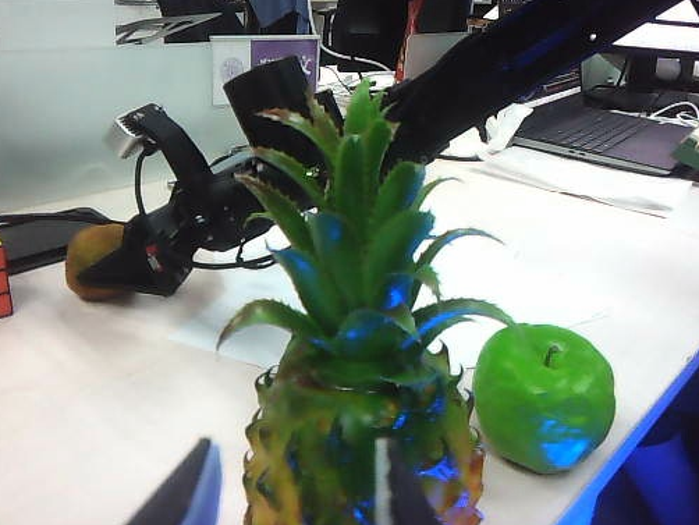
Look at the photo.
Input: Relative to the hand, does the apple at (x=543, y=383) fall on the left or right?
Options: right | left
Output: right
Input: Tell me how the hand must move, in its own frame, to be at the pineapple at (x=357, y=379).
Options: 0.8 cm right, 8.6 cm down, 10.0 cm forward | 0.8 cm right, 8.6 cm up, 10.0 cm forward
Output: 0.8 cm right, 8.6 cm down, 10.0 cm forward
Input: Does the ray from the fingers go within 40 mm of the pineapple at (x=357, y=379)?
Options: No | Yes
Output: No
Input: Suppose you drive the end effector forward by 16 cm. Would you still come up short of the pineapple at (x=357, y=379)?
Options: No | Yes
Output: No
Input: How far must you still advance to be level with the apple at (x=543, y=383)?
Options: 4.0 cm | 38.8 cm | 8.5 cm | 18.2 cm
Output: 18.2 cm
